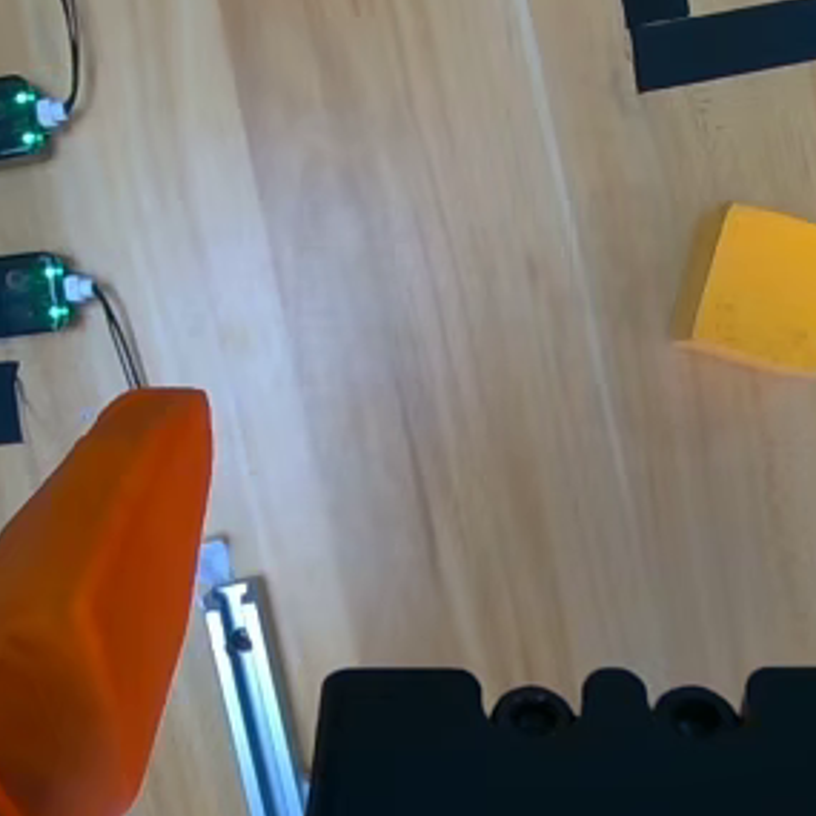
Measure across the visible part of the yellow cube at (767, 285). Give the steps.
True size ≈ 4.2 cm
Edge pixels: (745, 364), (788, 215)
Size in the image = √((788 - 745)² + (364 - 215)²) = 155 px
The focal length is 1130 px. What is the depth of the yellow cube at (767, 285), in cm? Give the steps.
Depth = focal length × true size / size in the image = 1130 × 4.2 / 155 = 30.6 cm
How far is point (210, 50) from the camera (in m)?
0.339
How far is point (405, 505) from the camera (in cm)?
34.4
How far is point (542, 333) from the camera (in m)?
0.344
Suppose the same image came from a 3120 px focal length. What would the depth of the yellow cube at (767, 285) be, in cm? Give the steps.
Depth = focal length × true size / size in the image = 3120 × 4.2 / 155 = 84.5 cm
